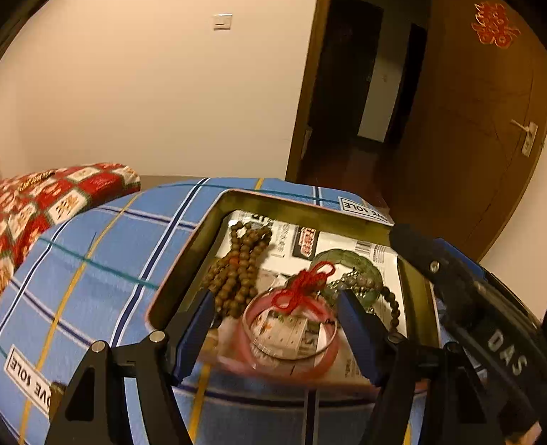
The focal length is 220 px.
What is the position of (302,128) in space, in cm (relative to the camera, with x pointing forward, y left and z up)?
(115.8, -16.5, 53.2)

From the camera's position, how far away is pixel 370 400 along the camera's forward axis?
0.374 feet

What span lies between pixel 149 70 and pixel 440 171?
1.709 metres

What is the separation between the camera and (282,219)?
22.6cm

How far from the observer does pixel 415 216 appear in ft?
3.896

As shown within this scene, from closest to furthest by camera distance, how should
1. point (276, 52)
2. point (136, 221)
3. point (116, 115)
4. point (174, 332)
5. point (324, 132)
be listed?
point (174, 332), point (136, 221), point (276, 52), point (116, 115), point (324, 132)

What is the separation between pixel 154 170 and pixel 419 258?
1.488 meters

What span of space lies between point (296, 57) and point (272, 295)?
1155 mm

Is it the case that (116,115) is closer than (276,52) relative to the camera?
No

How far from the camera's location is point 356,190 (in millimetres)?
1702

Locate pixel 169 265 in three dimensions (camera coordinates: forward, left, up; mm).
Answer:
(190, 99, -40)

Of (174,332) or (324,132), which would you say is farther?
(324,132)

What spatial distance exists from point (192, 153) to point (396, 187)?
141.0cm

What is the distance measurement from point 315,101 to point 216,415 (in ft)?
9.520

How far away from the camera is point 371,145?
2811 millimetres

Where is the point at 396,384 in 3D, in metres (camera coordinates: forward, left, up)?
(0.047, -0.039, -0.050)

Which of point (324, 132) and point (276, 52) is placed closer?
point (276, 52)

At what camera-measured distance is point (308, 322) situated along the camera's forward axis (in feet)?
0.539

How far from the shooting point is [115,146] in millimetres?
1107

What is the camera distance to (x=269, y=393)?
12.0 cm

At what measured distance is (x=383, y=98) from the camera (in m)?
2.350

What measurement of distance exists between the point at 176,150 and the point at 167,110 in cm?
26.1

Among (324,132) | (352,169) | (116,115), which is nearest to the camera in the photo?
(116,115)
